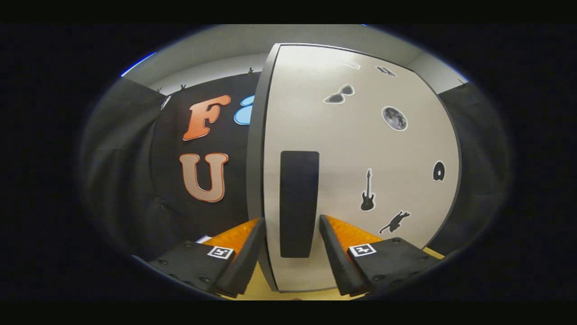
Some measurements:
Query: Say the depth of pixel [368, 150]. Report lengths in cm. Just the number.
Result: 15
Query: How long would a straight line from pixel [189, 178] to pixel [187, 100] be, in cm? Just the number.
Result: 61
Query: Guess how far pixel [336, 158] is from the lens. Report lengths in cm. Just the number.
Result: 15
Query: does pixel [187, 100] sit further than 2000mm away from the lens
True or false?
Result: false
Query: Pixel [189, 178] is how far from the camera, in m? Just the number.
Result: 0.67
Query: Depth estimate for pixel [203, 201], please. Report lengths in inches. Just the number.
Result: 26
